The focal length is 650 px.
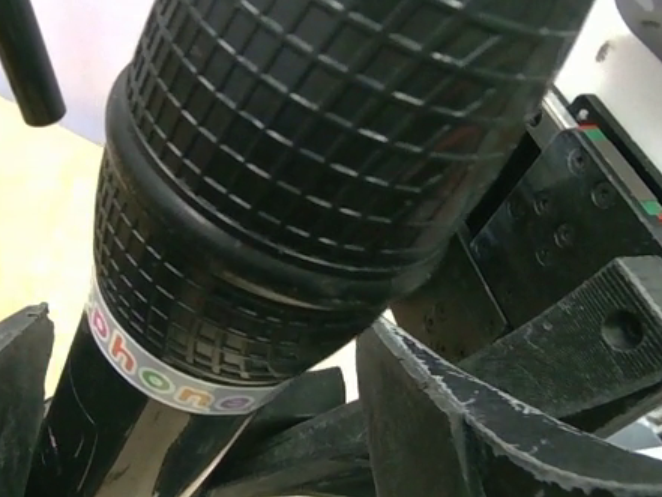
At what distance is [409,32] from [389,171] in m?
0.016

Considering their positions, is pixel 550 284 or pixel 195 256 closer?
pixel 195 256

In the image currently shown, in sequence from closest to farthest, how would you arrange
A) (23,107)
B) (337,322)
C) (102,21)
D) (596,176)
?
(337,322)
(596,176)
(23,107)
(102,21)

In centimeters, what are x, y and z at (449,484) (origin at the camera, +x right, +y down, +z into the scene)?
(1.5, 3.0, 8.6)

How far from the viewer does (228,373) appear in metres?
0.102

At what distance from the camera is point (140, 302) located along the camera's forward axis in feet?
0.308

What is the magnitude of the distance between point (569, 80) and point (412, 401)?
0.341ft

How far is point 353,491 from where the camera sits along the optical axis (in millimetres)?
166

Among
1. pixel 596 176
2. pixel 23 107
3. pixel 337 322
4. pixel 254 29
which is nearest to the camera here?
pixel 254 29

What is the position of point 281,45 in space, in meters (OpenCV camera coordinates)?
(-0.006, -0.022, 0.070)

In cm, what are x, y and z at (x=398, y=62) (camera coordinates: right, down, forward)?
(0.7, -2.0, 7.0)

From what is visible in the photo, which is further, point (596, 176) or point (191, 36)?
point (596, 176)

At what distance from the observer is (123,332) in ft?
0.328

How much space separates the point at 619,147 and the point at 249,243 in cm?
10.9

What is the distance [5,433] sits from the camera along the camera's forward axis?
0.105 m

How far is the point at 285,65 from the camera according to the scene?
0.071 m

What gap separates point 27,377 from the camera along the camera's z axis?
11.7cm

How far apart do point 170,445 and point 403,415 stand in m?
0.044

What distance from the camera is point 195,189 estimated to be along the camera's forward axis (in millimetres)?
81

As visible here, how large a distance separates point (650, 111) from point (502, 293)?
0.178ft

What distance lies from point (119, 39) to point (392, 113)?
669 mm

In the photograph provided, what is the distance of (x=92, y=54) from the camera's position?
2.236 feet

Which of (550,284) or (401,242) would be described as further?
(550,284)
